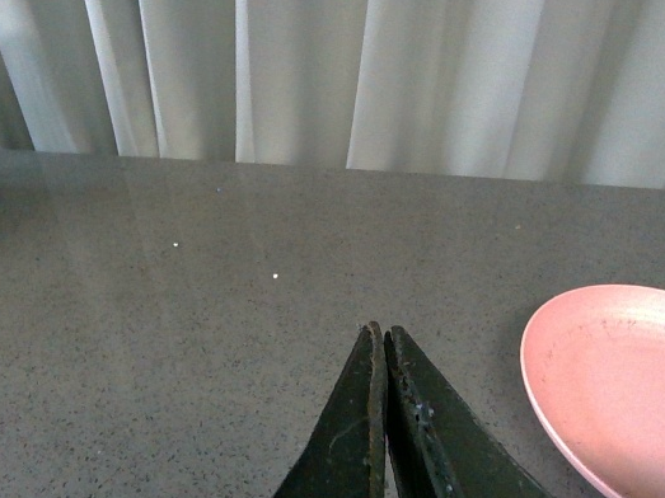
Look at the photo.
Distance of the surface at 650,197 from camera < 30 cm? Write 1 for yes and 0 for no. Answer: 0
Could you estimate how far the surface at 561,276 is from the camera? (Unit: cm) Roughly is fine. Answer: 50 cm
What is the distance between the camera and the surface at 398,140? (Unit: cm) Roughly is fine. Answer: 67 cm
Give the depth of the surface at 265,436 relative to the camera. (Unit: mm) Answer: 348 mm
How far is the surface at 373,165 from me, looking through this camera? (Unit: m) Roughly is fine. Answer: 0.70 m
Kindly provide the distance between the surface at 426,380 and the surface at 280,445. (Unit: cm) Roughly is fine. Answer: 29 cm
